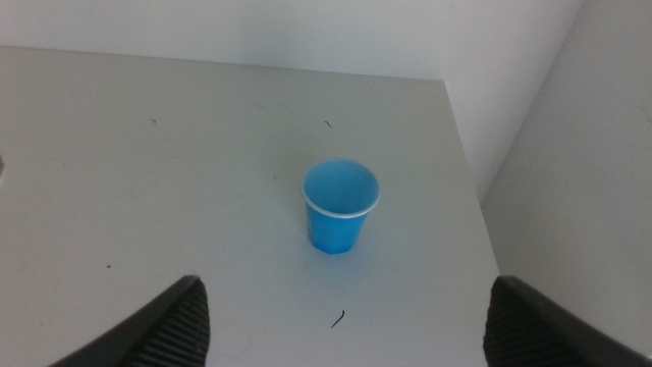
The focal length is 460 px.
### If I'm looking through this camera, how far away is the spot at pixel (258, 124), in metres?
Maybe 0.571 metres.

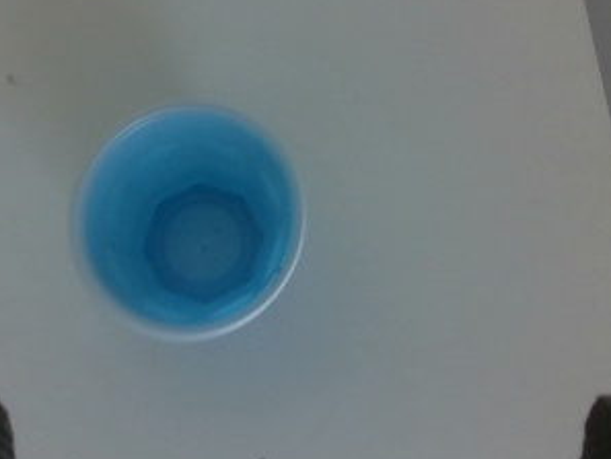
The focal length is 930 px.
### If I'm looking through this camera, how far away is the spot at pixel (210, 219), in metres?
Maybe 0.367 metres.

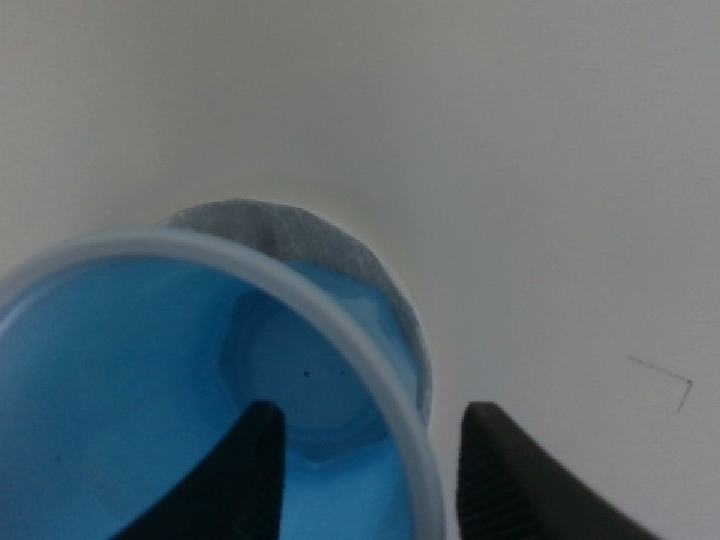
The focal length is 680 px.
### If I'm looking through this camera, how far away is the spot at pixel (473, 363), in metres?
Maybe 0.142 metres.

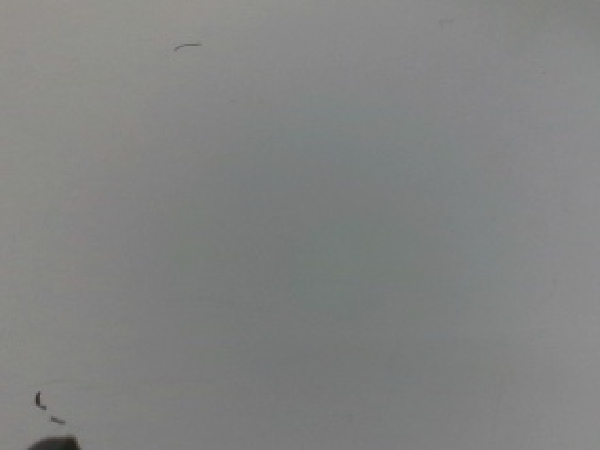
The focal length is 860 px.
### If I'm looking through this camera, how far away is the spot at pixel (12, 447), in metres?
Maybe 0.260 metres.

